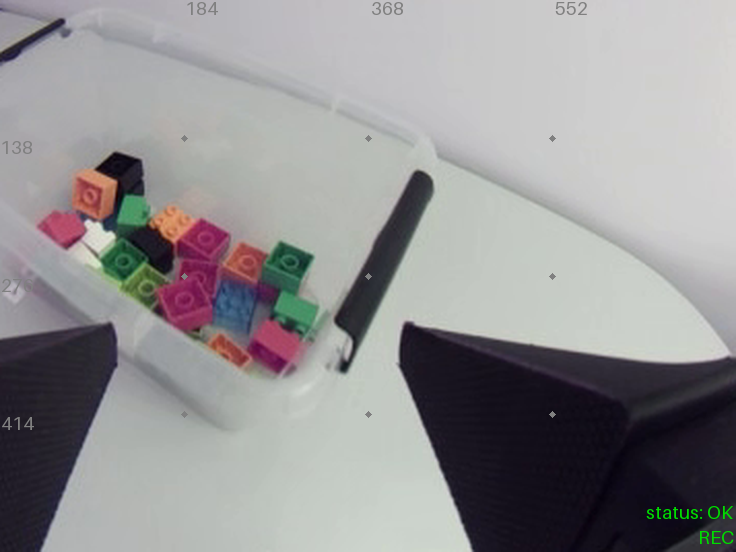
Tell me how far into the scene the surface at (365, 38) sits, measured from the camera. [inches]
Somewhere near 18.5 inches.

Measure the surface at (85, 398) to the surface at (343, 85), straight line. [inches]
My estimate is 20.1 inches.

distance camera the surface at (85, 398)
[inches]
3.1 inches or so.

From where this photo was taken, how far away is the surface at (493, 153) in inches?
Roughly 21.3 inches.

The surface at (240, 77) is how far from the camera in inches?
I'd say 11.1 inches.

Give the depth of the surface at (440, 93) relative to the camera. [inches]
19.7 inches from the camera.

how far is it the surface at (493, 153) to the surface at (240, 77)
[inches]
It's about 13.8 inches.

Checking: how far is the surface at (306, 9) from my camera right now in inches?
I'd say 18.0 inches.

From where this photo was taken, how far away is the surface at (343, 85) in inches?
I'd estimate 20.6 inches.

